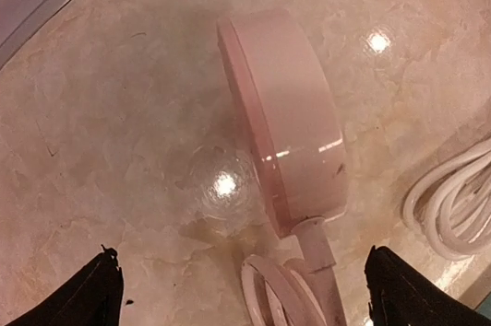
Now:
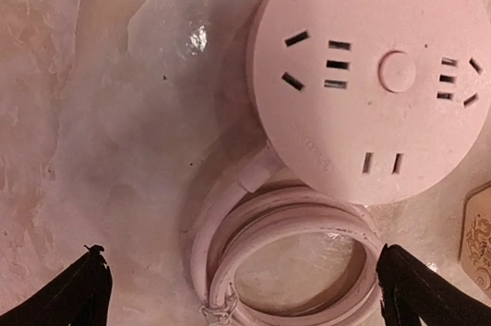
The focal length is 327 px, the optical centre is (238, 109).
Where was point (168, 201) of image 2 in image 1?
out of view
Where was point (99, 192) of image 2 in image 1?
out of view
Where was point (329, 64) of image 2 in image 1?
out of view
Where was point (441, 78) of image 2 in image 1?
out of view
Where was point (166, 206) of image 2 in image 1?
out of view
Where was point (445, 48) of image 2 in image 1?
out of view
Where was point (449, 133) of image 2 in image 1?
out of view
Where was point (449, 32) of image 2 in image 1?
out of view
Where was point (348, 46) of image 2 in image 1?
out of view
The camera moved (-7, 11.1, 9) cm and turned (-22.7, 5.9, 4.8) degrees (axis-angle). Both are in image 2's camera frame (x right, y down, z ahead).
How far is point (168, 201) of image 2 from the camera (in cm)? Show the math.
Same point in image 1: out of view, so can't triangulate
Estimated depth ≈ 14.0 cm
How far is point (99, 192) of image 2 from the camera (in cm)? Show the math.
Same point in image 1: out of view, so can't triangulate
Estimated depth ≈ 13.9 cm
